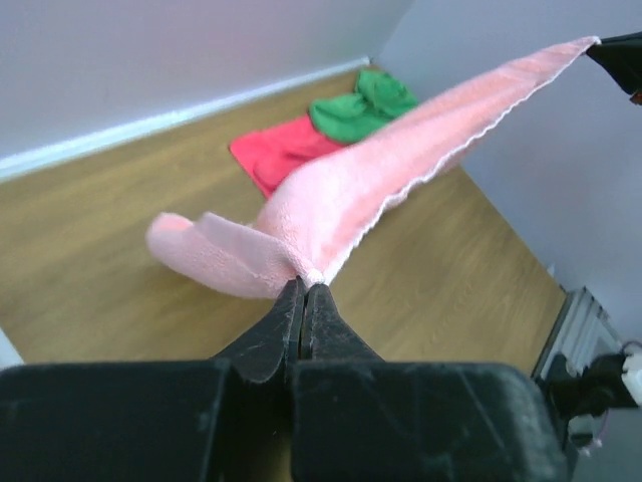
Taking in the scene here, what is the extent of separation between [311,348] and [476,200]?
2.867ft

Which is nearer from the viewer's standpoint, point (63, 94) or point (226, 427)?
point (226, 427)

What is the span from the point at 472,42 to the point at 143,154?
2.231 feet

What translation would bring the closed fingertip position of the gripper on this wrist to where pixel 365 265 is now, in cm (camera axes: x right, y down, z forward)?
(7.4, 1.5, 49.5)

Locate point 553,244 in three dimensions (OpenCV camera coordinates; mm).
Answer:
(536, -5, 911)

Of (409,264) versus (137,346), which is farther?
(409,264)

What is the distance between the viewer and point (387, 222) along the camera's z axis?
0.712 meters

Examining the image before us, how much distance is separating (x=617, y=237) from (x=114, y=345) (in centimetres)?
94.2

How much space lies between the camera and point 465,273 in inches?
29.67

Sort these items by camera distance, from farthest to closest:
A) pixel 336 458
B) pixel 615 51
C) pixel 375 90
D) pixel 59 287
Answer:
pixel 375 90 > pixel 615 51 > pixel 59 287 > pixel 336 458

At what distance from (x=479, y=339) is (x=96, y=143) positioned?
67.9cm

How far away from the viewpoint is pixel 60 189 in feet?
1.546

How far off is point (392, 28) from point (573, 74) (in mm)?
386

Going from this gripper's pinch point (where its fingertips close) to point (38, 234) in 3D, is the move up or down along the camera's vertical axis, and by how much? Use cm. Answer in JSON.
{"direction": "up", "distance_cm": 3.0}

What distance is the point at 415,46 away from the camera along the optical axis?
87.6 centimetres

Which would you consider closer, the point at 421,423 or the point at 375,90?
the point at 421,423

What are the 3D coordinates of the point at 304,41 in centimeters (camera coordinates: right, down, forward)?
(-3.4, -35.5, 67.7)

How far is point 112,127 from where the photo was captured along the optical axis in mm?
531

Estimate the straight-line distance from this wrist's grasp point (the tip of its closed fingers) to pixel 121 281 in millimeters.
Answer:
388

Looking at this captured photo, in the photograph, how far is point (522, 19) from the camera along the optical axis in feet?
2.397

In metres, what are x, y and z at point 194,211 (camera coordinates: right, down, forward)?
(-0.180, -0.049, 0.543)

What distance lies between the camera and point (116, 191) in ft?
1.648

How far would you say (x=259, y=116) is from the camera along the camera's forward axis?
674 mm

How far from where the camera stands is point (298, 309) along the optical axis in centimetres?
11.3

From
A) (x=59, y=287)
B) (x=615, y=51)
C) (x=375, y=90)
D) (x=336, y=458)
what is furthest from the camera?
(x=375, y=90)

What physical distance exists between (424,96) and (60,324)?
847mm

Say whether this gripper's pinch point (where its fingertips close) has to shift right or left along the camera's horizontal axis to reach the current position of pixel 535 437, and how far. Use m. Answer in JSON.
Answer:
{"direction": "right", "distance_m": 0.022}
